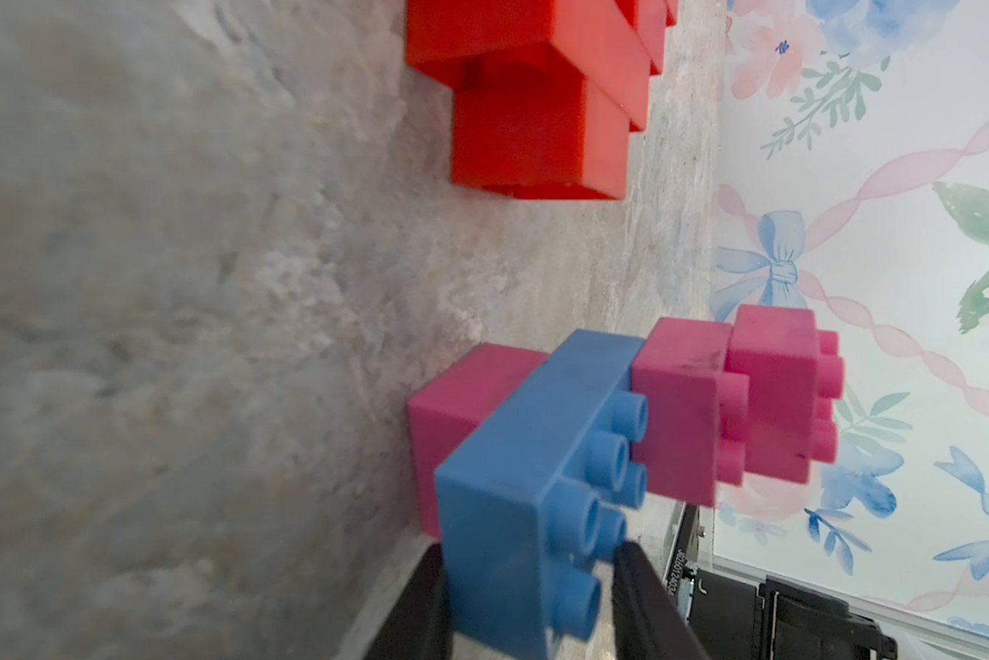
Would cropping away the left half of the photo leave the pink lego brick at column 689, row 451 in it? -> Yes
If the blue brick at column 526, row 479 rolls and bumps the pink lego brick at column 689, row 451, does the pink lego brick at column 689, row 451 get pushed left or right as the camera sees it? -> Right
